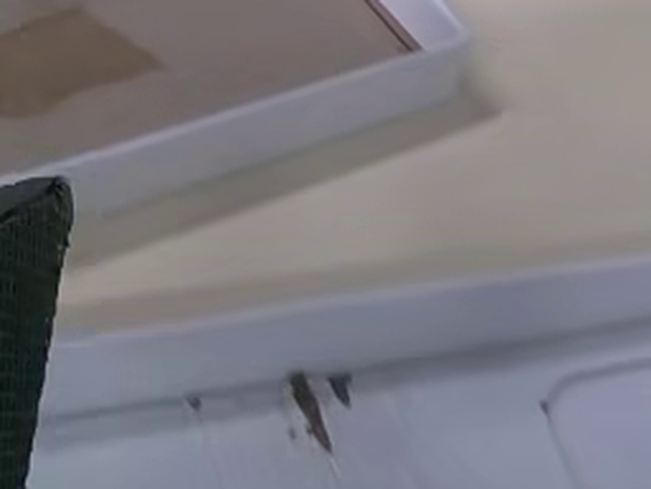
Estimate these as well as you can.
The camera is separated from the surface at column 249, row 401 by 20 cm.
Between the surface at column 358, row 36 and the surface at column 325, row 487, the object deeper in the scene is the surface at column 358, row 36.
The surface at column 581, row 247 has a depth from the camera of 23 cm.
The 3D distance between the surface at column 249, row 401 and the surface at column 135, row 414 comes to 2 cm.
